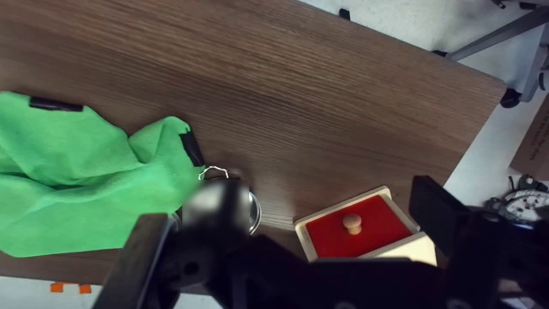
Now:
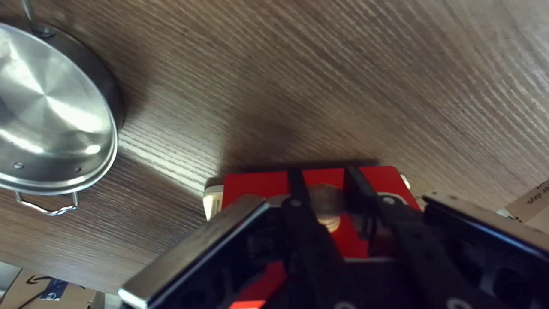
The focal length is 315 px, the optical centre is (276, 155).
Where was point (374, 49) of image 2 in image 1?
[355, 146]
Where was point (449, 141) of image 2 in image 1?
[405, 168]
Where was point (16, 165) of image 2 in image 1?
hidden
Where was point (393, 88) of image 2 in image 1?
[369, 156]
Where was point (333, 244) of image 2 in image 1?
on the gripper
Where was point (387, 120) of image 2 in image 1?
[372, 169]
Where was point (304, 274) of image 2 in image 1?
on the gripper
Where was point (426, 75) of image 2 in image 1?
[380, 147]
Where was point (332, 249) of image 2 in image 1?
on the gripper
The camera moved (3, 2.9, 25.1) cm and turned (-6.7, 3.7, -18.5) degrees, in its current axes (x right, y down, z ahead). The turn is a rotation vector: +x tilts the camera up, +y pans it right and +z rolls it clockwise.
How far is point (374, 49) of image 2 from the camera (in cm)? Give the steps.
Match in image 1: (355, 146)
Lens distortion: small
With the camera's turn undone = (355, 146) rotated by (6.7, -3.7, 18.5) degrees = (339, 132)
Disparity in y = 132 − 49 = 83 px
Pixels from centre = 132 − 155 = -23 px
Depth = (focal length × move down − pixels from centre × move ahead) / disparity = (315 × 2.9 − (-23) × 25.1) / 83 = (913.5 − (-577.3)) / 83 = 1490.8 / 83 = 18.0 cm
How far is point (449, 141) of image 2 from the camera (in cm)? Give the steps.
Match in image 1: (405, 168)
Lens distortion: small
With the camera's turn undone = (405, 168) rotated by (6.7, -3.7, 18.5) degrees = (377, 168)
Disparity in x = 377 − 449 = -72 px
Pixels from centre = 377 − 276 = 101 px
Depth = (focal length × move right − pixels from centre × move ahead) / disparity = (315 × 3 − 101 × 25.1) / (-72) = (945 − 2535.1) / (-72) = -1590.1 / (-72) = 22.1 cm
